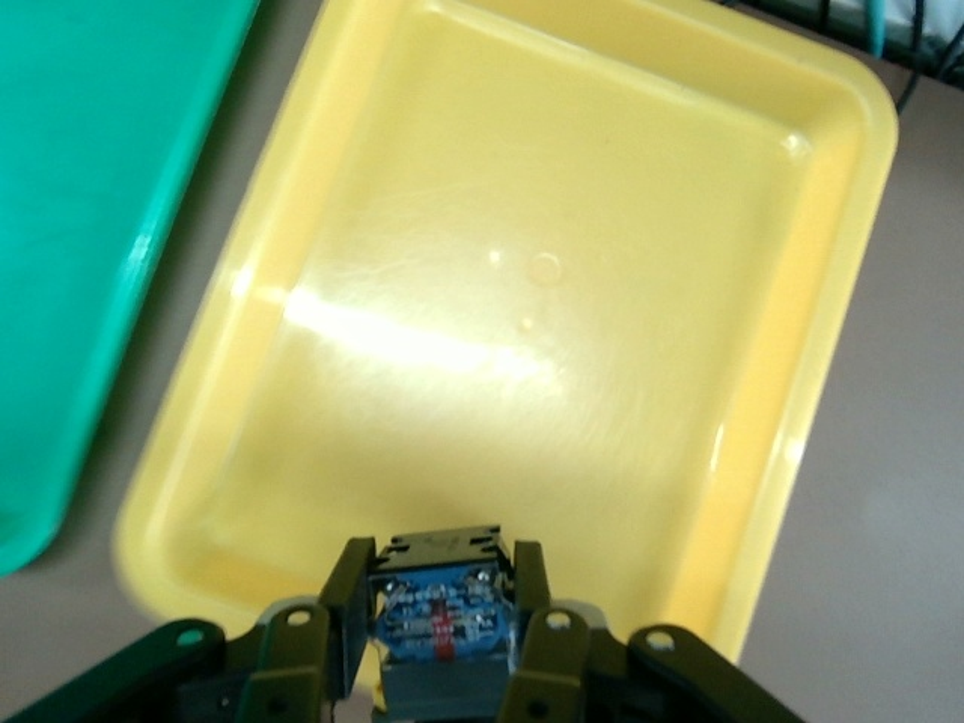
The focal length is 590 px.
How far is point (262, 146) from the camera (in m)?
0.275
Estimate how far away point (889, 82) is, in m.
0.301
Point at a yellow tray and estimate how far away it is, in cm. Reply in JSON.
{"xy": [533, 282], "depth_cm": 28.0}
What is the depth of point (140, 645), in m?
0.107
